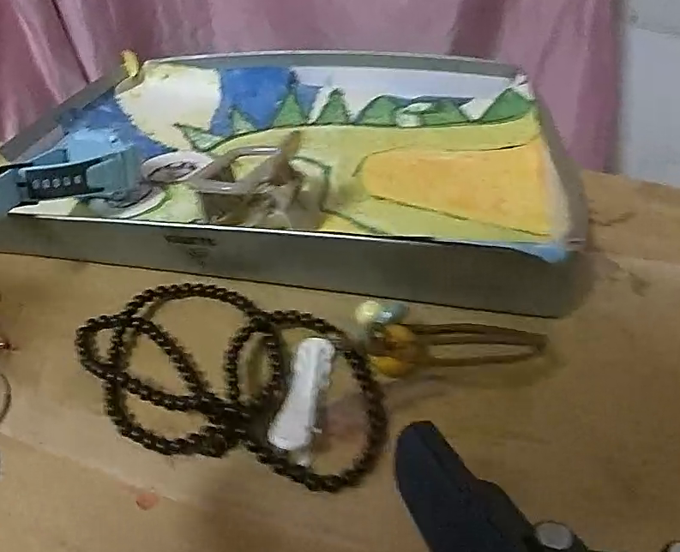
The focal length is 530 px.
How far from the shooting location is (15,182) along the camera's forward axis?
0.793 feet

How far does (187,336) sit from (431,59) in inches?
11.74

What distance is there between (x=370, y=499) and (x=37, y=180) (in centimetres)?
23.1

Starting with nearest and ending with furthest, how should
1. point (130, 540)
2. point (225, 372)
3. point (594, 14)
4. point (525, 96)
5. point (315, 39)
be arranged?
point (130, 540) → point (225, 372) → point (525, 96) → point (594, 14) → point (315, 39)

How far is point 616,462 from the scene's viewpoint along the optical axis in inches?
6.48

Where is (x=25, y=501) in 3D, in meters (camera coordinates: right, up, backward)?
(-0.107, -0.082, -0.150)

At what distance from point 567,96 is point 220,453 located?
782mm

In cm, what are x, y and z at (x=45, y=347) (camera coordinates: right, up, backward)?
(-13.1, -3.3, -20.9)

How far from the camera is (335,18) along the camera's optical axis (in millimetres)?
774

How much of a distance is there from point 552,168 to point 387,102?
15.6 cm

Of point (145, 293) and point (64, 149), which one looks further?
point (64, 149)

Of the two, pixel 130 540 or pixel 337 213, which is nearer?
pixel 130 540

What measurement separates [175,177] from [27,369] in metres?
0.161

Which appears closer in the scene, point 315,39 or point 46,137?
point 46,137

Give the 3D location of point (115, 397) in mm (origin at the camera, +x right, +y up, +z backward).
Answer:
(-85, -48, -187)

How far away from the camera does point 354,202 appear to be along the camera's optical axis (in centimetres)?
28.4

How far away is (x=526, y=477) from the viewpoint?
16.3 centimetres

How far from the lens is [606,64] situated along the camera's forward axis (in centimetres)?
68.4

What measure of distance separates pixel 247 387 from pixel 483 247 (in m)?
0.103

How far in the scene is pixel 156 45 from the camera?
2.792 ft

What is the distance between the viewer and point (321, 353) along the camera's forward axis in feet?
0.665

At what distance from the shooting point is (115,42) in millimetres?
796

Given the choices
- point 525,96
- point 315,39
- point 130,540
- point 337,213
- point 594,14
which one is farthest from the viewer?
point 315,39
